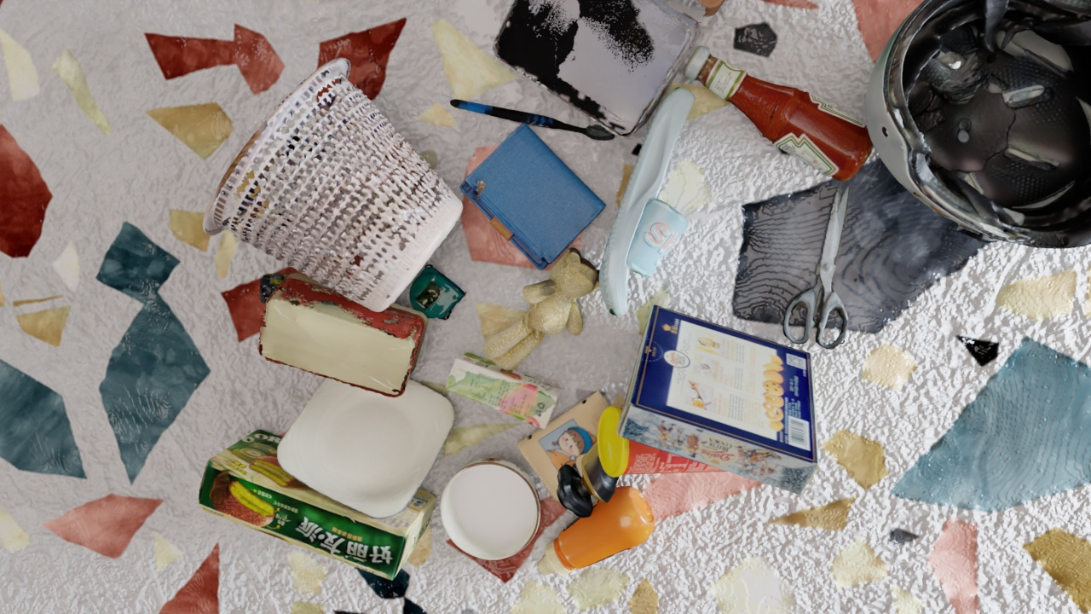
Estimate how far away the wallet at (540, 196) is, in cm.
86.3
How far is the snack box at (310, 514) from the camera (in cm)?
89.5
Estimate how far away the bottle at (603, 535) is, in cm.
89.0
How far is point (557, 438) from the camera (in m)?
0.885
